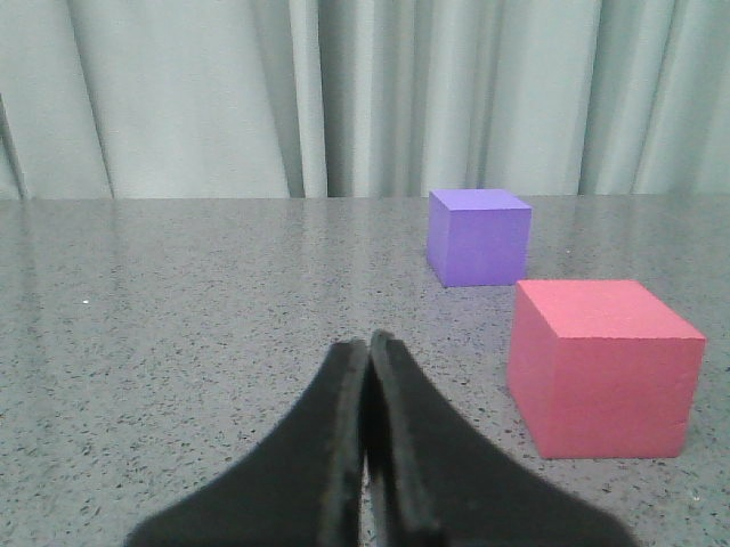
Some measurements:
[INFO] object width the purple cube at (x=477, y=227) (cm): 8
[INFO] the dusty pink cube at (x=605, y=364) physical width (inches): 3
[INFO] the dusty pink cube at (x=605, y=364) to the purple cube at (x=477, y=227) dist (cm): 18
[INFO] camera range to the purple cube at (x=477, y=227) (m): 0.40
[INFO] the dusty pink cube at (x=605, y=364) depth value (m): 0.23
